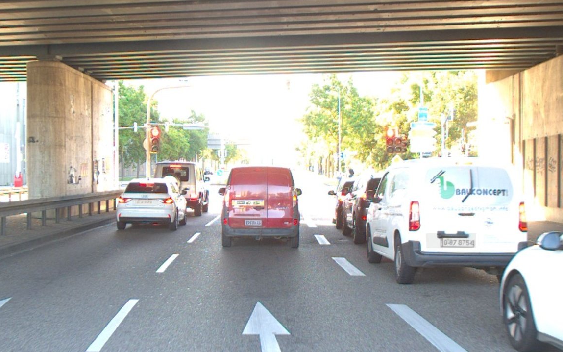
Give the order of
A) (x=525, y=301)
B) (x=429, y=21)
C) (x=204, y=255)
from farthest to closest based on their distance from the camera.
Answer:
(x=429, y=21) → (x=204, y=255) → (x=525, y=301)

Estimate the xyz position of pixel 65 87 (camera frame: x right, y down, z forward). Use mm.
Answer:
(-6895, -2709, 24922)

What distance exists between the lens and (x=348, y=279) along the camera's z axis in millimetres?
12580

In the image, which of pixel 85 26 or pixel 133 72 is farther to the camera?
pixel 133 72

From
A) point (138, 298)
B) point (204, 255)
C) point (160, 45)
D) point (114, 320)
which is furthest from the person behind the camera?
point (160, 45)

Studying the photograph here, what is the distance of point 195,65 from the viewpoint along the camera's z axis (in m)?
28.4

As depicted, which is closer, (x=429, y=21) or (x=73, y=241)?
(x=73, y=241)

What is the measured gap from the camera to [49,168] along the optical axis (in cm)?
2442

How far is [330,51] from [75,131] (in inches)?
346

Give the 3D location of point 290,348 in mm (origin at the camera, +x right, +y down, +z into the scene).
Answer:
(80, 1498, 7230)

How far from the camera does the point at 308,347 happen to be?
24.1 feet

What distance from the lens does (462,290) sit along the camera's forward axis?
11370 mm

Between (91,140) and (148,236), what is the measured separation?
907 cm

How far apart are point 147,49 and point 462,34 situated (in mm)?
9596

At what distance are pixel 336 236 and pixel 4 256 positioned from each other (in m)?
9.49

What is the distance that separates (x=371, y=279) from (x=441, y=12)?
8.55 metres

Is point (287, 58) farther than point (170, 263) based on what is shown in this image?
Yes

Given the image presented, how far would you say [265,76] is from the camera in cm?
3125

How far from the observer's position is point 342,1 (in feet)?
57.3

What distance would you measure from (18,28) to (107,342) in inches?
585

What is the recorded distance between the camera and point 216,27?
2065 centimetres

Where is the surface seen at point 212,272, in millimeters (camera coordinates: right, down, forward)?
(-1147, 1532, 13108)

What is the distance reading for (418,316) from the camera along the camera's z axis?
918cm
